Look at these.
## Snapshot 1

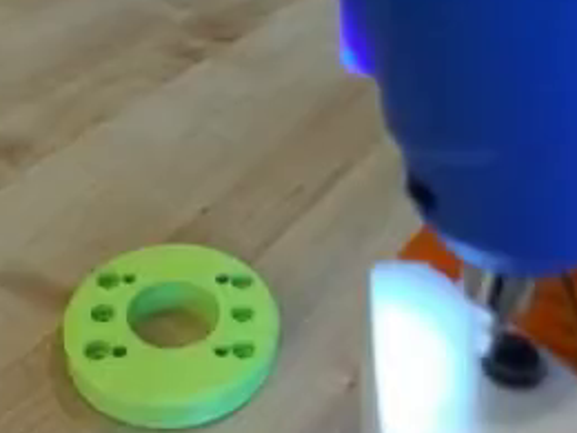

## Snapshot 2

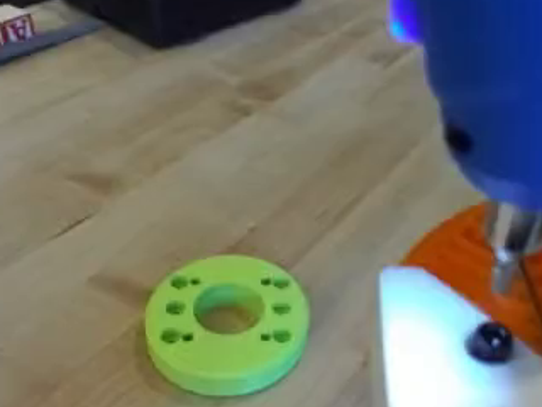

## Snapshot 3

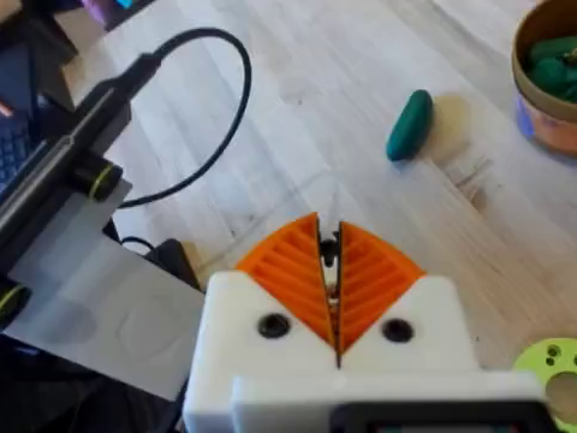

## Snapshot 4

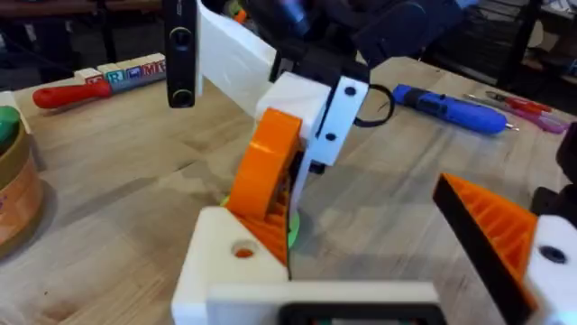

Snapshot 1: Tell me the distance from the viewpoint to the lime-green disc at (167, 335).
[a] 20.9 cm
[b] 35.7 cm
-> [b]
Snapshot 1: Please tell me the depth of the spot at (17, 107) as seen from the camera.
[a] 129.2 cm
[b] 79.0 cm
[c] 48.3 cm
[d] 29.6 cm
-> [c]
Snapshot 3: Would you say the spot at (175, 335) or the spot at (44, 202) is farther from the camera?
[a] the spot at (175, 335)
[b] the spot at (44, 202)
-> [a]
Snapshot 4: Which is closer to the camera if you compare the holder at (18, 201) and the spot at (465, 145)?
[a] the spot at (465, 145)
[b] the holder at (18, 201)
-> [b]
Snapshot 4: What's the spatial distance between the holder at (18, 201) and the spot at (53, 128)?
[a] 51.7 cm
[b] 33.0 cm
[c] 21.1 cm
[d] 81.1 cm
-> [c]
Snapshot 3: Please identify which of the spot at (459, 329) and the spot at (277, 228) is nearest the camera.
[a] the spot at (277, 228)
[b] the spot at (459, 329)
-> [b]
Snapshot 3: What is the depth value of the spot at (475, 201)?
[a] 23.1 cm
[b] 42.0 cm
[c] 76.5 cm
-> [b]
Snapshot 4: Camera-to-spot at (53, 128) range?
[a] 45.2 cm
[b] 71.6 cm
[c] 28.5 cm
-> [a]
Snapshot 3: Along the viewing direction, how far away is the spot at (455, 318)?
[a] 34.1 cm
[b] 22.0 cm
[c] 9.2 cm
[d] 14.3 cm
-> [d]
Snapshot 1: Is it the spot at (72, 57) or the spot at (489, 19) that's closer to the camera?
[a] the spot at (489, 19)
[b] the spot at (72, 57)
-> [a]
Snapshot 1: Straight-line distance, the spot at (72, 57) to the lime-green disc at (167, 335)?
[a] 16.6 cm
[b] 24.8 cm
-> [b]
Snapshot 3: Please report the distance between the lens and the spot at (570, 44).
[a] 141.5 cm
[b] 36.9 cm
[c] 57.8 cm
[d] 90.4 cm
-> [b]
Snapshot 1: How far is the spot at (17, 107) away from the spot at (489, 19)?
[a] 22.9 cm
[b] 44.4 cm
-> [b]
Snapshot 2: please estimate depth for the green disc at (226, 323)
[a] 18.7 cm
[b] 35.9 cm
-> [b]
